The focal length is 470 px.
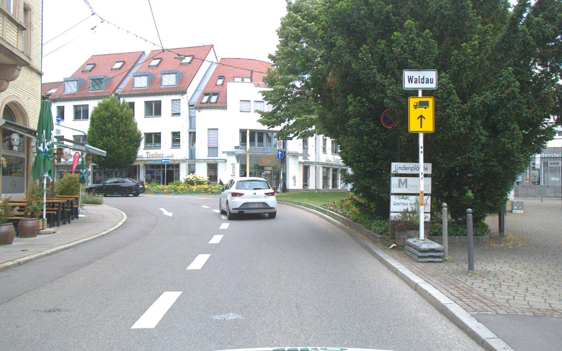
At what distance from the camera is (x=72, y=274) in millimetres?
7787

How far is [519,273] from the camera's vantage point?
691 centimetres

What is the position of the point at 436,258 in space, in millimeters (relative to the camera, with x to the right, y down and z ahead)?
(2515, 1358, 7860)

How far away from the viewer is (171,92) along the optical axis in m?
49.3

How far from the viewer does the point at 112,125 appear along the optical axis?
44.2 meters

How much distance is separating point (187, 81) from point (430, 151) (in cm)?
4362

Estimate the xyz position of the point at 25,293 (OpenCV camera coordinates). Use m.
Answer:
(-3.54, 1.56, 6.44)

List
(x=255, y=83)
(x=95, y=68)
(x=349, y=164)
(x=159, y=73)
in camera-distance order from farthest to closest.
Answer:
1. (x=95, y=68)
2. (x=159, y=73)
3. (x=255, y=83)
4. (x=349, y=164)

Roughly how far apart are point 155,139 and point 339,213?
42270 mm

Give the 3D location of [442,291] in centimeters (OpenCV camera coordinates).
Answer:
(192, 139, 579)

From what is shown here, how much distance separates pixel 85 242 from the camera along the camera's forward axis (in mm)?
11458

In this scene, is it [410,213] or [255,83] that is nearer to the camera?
[410,213]

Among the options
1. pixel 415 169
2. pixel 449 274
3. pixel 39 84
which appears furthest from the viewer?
pixel 39 84

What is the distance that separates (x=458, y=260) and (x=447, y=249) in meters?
1.14

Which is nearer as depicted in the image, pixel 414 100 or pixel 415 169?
pixel 414 100

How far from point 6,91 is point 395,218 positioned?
10.7 metres

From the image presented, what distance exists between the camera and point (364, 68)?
9.37m

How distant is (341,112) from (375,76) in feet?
6.69

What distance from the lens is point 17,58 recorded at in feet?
40.0

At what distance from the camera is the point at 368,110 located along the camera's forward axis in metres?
10.0

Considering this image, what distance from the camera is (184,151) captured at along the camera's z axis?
4898cm

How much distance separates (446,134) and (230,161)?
40146 millimetres

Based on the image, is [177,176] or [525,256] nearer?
[525,256]
